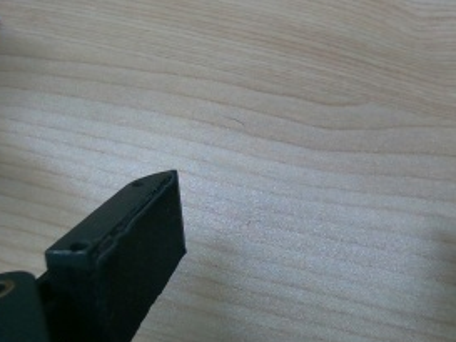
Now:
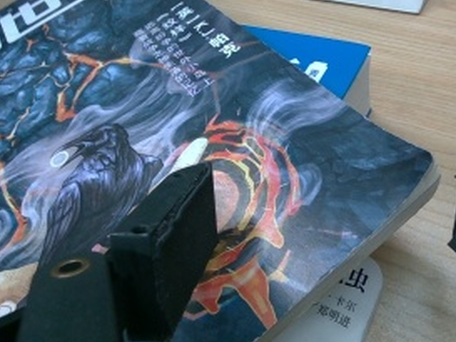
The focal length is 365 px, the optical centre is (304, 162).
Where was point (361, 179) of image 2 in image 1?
out of view
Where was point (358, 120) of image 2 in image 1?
out of view
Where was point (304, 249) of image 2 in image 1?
out of view
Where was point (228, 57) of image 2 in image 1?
out of view
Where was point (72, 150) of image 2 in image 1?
out of view
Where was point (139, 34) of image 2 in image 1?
out of view
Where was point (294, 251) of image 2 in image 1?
out of view
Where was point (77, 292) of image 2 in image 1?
on the gripper
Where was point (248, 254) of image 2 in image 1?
out of view
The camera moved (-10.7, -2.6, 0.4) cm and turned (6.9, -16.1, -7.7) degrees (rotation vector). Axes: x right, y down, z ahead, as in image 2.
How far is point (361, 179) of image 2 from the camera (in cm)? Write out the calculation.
In image 1: out of view, so can't triangulate
Depth by eye ≈ 8.6 cm
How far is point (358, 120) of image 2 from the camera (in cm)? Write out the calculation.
In image 1: out of view, so can't triangulate
Depth by eye ≈ 9.6 cm
